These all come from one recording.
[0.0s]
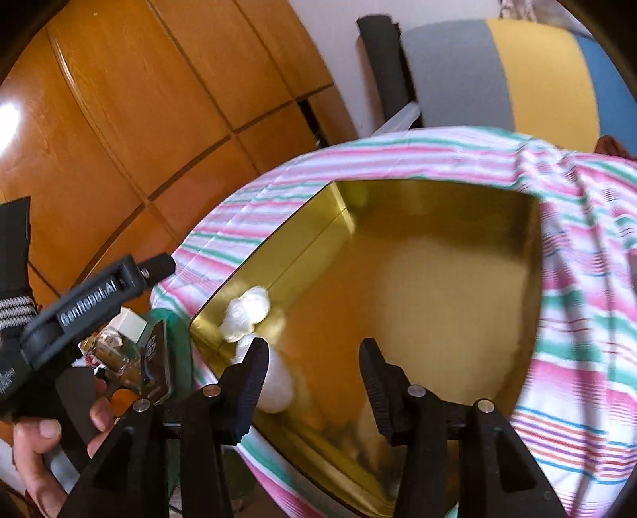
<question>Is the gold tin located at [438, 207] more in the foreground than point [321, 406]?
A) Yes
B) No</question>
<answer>B</answer>
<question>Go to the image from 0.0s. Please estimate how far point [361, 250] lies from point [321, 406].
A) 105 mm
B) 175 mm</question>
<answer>B</answer>
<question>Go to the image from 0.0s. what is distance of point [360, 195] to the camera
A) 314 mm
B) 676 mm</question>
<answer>A</answer>
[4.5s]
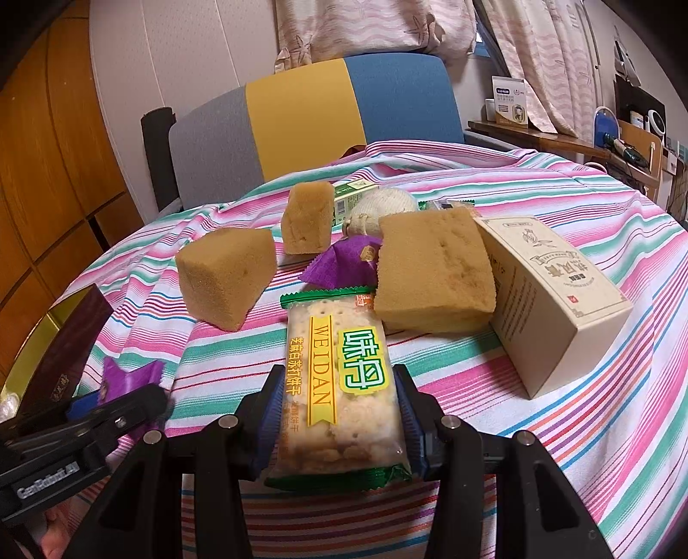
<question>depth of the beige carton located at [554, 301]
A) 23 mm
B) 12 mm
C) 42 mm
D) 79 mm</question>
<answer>D</answer>
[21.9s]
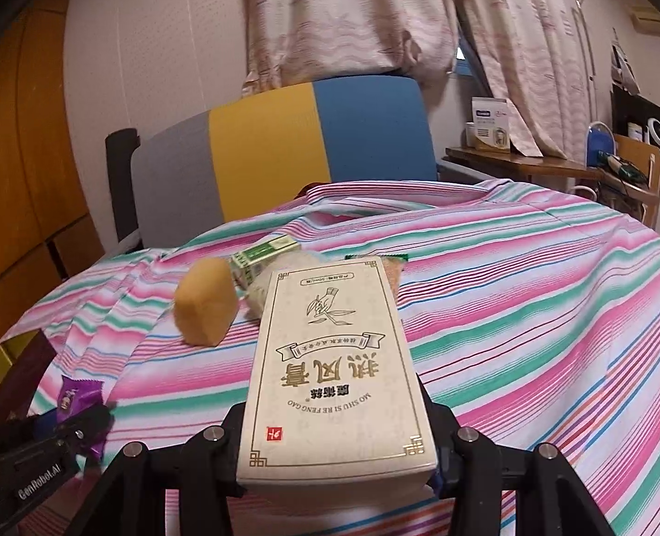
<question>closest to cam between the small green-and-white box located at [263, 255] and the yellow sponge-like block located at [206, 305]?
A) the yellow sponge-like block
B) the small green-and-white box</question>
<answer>A</answer>
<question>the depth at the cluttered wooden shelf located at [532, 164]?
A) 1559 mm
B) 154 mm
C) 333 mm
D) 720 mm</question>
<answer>D</answer>
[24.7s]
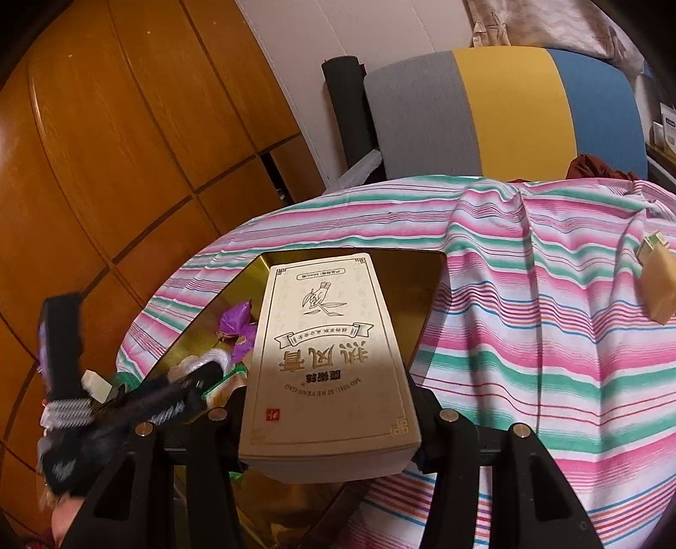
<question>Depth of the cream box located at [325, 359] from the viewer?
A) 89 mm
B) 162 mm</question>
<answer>A</answer>
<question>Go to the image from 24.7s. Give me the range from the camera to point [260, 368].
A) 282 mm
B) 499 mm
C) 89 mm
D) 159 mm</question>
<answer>C</answer>
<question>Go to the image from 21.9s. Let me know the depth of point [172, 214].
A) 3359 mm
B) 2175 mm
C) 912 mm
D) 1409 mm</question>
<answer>C</answer>
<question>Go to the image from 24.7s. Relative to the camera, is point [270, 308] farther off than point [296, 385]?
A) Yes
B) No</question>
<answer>A</answer>
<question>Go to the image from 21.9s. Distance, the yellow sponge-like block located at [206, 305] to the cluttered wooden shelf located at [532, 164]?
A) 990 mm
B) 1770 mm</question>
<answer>A</answer>
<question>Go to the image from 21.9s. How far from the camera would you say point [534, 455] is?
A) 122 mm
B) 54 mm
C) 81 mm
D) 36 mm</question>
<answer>B</answer>
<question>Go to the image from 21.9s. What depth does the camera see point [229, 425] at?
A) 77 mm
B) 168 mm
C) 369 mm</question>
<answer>A</answer>
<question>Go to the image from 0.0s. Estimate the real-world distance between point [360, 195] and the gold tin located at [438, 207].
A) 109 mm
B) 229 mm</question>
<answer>A</answer>
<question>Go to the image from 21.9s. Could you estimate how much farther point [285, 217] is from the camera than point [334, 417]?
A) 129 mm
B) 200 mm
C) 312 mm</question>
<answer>C</answer>
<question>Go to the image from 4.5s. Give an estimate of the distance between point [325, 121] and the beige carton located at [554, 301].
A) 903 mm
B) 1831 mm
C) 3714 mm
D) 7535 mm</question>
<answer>A</answer>
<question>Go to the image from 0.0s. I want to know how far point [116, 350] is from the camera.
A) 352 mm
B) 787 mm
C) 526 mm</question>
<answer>A</answer>
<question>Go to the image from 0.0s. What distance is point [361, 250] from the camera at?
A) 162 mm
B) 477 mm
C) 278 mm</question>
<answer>C</answer>
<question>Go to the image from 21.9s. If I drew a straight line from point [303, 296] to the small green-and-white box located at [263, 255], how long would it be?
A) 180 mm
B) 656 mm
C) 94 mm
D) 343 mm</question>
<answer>A</answer>
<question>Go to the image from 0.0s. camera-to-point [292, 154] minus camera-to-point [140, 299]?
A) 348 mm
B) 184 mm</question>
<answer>A</answer>
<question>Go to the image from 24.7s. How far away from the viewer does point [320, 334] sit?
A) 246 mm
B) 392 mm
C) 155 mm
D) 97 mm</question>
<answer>D</answer>
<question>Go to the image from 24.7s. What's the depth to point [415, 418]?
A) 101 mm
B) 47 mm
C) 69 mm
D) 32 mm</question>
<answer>C</answer>
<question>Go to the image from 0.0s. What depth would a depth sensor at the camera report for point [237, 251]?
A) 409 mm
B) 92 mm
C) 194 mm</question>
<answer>A</answer>
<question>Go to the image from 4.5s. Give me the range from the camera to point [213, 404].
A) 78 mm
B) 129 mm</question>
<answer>B</answer>
